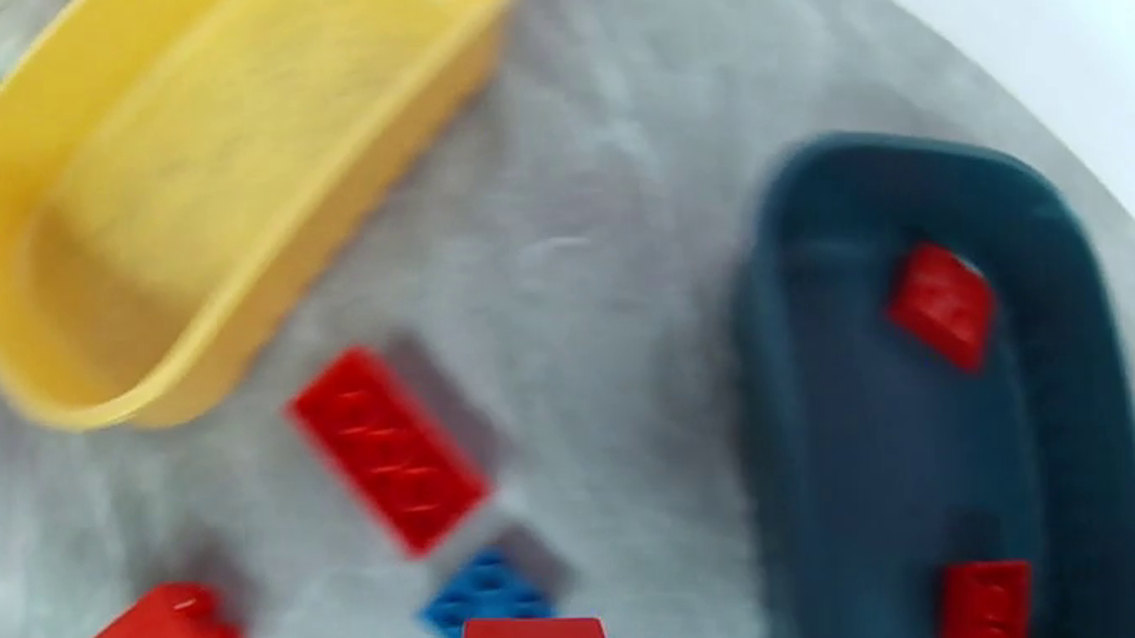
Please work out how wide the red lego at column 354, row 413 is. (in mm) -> Close to 31 millimetres.
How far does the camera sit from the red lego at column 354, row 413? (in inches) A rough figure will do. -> Around 8 inches.
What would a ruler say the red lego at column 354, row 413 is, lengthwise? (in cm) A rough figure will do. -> I'd guess 6 centimetres.
